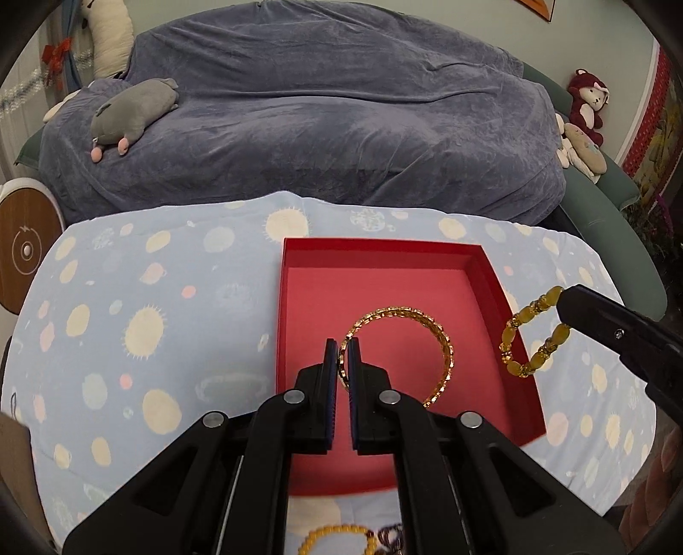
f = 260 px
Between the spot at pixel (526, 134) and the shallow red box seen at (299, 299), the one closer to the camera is the shallow red box seen at (299, 299).
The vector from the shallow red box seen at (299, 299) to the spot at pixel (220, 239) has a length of 5.8 inches.
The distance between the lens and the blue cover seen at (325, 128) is 27.7 inches.
